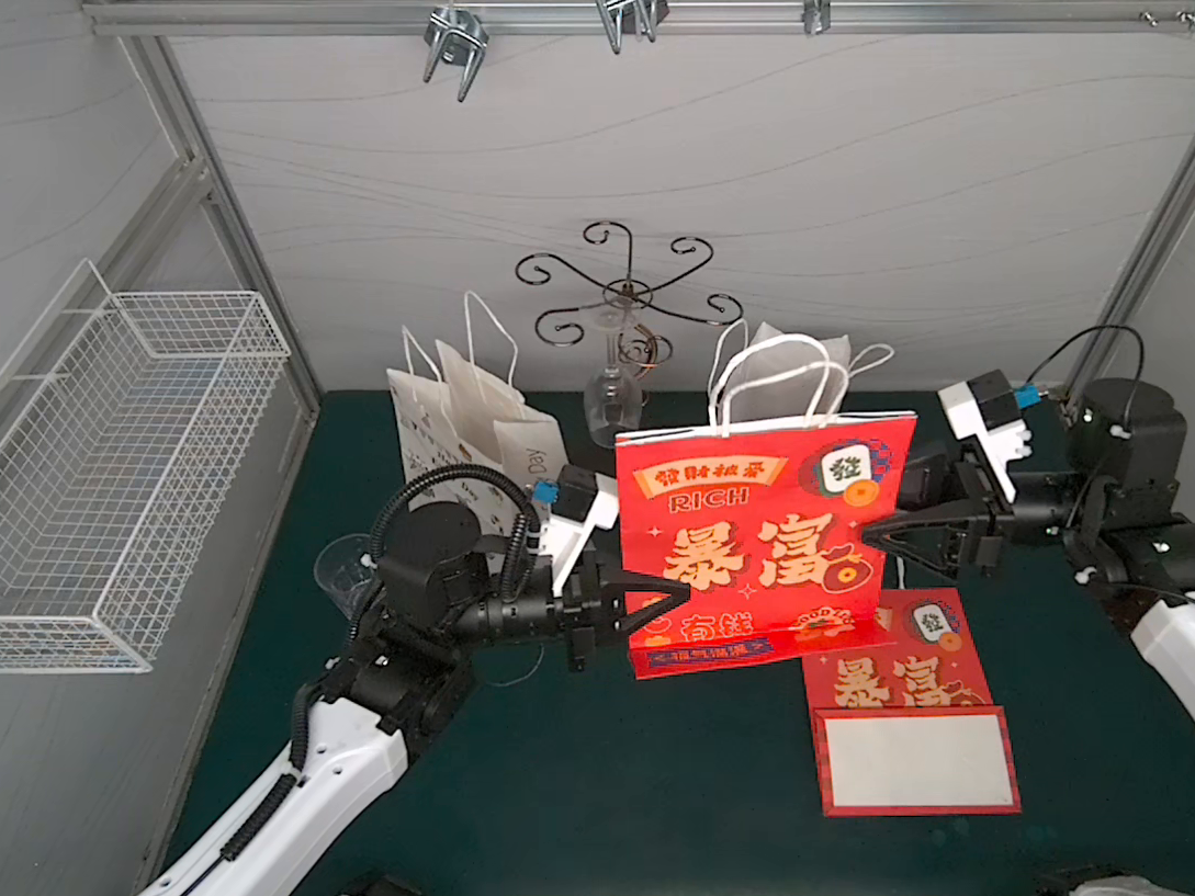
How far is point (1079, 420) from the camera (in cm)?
57.9
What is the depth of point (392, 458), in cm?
98.4
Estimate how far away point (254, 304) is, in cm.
76.7
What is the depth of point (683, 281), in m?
0.921
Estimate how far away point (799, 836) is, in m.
0.831
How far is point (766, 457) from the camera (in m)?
0.560
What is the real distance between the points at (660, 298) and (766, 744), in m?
0.507
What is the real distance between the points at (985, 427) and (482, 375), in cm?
55.5
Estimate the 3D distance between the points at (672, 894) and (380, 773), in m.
0.419
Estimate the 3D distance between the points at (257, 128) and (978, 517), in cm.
89.8
